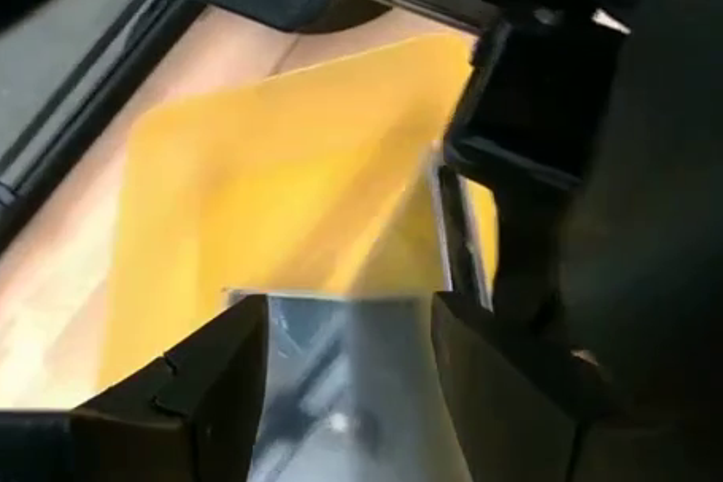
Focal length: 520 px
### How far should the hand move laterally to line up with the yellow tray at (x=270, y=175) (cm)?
left by 3 cm

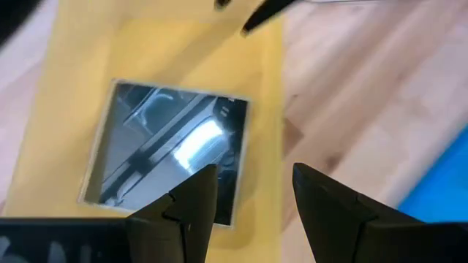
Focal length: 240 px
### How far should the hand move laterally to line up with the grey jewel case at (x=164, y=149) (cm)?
left by 8 cm

